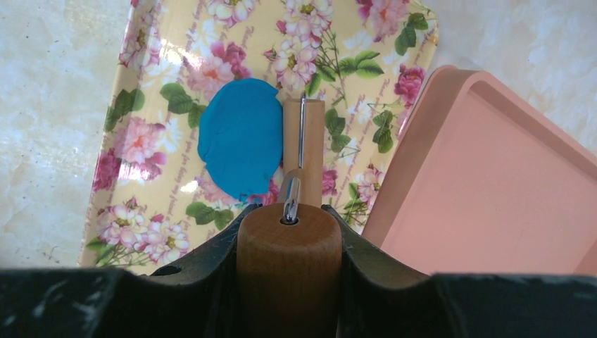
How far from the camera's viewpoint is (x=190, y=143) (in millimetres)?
223

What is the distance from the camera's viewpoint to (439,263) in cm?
33.0

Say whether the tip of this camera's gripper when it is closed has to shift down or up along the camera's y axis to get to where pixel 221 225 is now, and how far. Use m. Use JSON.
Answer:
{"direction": "down", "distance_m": 0.024}

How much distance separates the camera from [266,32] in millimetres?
216

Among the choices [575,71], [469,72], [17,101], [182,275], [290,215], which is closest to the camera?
[182,275]

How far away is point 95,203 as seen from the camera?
0.206 metres

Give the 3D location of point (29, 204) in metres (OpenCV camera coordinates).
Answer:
(-0.184, 0.023, 0.205)

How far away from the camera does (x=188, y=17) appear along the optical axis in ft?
0.655

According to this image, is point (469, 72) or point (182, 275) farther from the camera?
point (469, 72)

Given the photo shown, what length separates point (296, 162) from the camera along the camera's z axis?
0.218 metres

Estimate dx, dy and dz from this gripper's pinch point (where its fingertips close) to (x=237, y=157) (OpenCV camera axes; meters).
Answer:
(-0.041, -0.030, 0.074)

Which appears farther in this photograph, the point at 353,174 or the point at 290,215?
the point at 353,174

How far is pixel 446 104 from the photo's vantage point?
24.6 cm

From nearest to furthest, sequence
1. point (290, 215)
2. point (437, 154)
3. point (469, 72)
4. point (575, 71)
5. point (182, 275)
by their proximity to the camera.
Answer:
point (182, 275)
point (290, 215)
point (469, 72)
point (437, 154)
point (575, 71)

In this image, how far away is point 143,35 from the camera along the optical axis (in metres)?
0.193

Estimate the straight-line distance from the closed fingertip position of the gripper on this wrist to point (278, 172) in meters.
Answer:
0.099

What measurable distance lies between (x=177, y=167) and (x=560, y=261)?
0.474m

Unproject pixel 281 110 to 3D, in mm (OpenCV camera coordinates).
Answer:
(-12, -44, 222)

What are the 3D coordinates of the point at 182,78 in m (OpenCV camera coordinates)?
(-0.080, -0.064, 0.209)

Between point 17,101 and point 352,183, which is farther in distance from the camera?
point 352,183

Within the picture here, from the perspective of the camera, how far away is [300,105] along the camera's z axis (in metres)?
0.210

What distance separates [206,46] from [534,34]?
0.305 m

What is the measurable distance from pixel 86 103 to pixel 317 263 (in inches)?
7.81

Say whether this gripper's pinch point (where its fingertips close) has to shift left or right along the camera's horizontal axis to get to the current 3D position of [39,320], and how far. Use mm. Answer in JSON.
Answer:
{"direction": "left", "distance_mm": 23}

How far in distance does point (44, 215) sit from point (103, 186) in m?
0.048

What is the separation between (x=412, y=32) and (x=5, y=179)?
31.4 cm

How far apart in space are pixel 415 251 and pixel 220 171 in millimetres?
217
